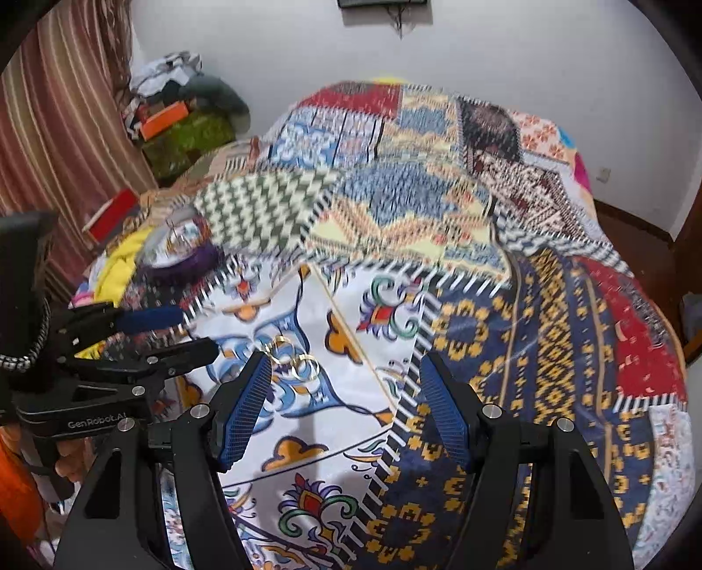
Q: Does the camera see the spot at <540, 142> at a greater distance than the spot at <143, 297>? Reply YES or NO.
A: YES
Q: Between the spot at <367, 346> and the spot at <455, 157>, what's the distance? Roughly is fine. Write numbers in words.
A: forty-two centimetres
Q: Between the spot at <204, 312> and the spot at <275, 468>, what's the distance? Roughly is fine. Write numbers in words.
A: fifteen centimetres
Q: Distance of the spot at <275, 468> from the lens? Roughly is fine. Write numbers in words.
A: thirteen centimetres
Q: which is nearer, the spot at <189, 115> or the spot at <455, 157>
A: the spot at <455, 157>
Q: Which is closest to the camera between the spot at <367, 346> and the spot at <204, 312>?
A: the spot at <367, 346>
